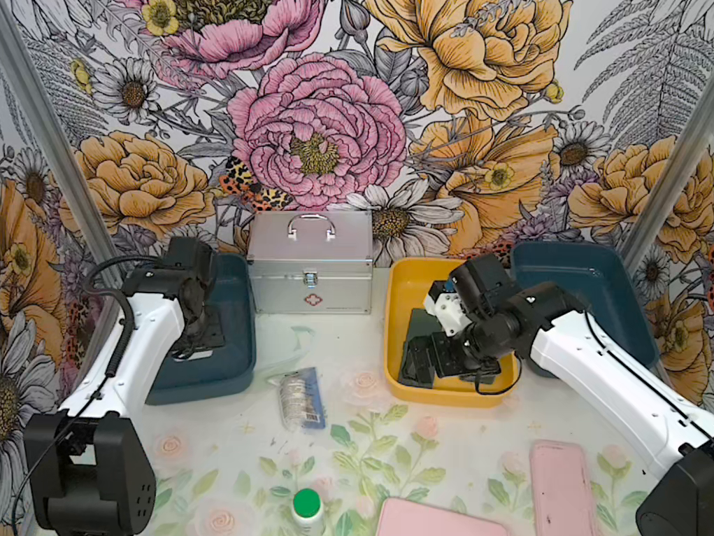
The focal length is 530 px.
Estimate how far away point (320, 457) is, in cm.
94.6
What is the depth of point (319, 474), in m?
0.933
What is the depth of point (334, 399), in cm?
102.9
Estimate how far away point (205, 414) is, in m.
1.008
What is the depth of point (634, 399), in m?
0.498
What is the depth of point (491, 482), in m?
0.920
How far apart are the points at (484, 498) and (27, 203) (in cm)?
94.9
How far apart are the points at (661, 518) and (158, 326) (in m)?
0.535
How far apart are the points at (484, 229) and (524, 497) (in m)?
0.583
